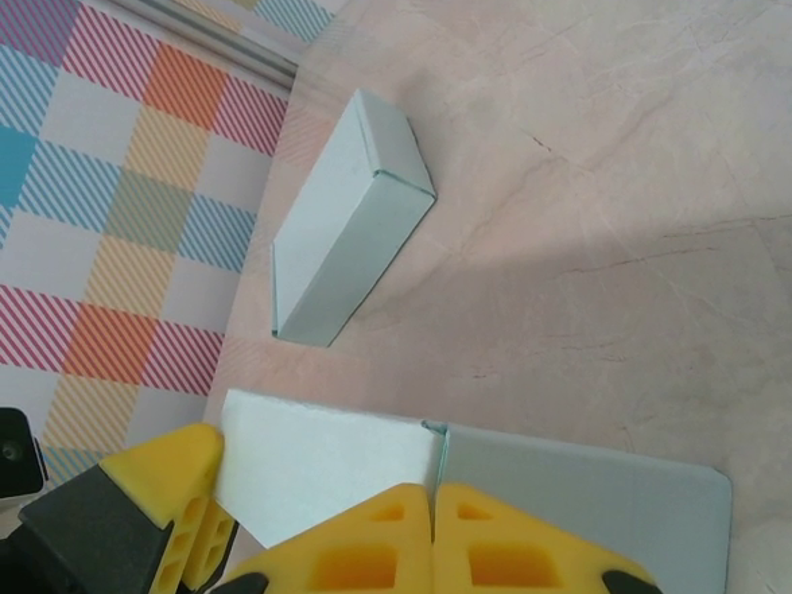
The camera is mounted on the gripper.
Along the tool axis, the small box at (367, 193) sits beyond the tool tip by 23.6 cm.
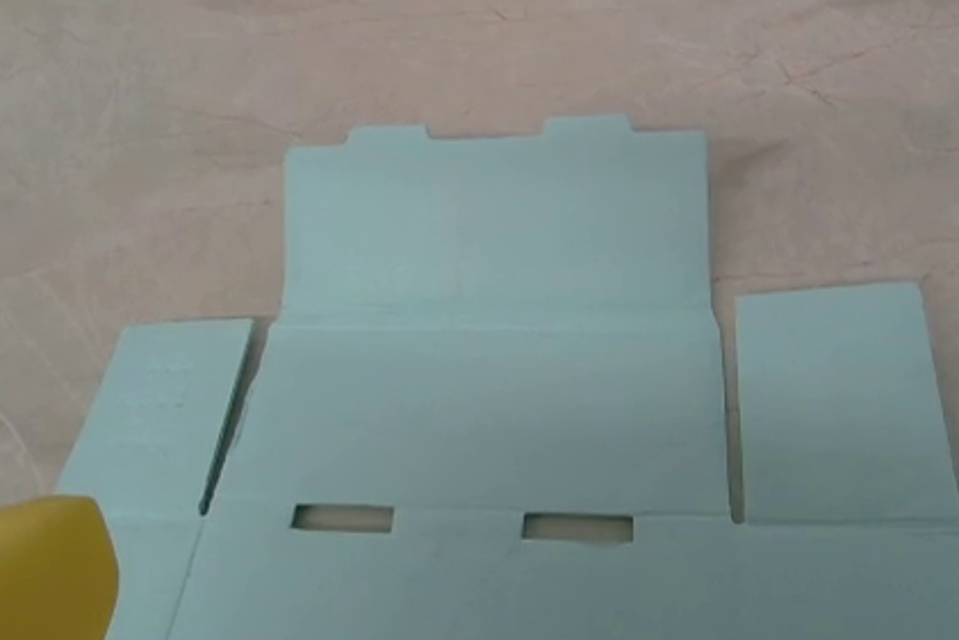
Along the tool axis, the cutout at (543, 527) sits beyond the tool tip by 5.4 cm.
